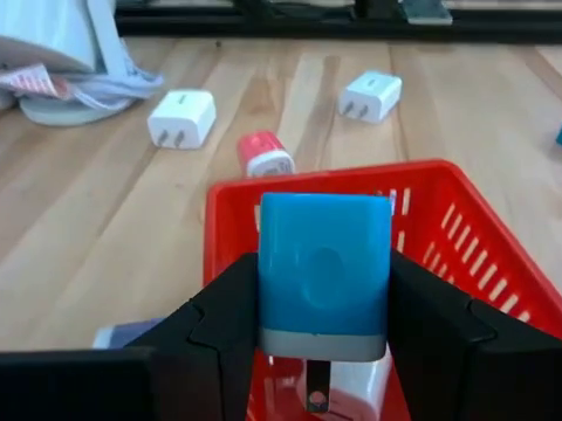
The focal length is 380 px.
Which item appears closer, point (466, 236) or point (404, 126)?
point (466, 236)

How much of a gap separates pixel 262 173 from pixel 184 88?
0.19m

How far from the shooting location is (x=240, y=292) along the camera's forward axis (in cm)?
8.0

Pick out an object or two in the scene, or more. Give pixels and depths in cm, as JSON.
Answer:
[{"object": "blue block", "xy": [324, 275], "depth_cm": 8.8}]

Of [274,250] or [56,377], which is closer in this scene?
[56,377]

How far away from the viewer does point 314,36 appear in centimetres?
45.9

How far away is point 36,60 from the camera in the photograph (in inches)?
11.22

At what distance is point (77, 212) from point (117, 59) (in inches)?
5.79

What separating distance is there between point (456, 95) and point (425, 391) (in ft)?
1.08

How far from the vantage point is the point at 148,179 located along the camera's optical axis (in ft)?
0.88

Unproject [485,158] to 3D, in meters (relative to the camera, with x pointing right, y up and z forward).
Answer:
(0.146, 0.037, 0.269)

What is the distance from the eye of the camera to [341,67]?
0.40m

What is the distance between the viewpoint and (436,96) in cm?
34.1

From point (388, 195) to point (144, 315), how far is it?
131 millimetres

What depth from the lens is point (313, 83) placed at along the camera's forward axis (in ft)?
1.22

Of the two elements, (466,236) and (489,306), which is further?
(466,236)

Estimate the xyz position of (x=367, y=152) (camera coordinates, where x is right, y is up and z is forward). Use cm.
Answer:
(6.4, 4.3, 28.1)

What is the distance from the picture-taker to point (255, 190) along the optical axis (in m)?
0.17
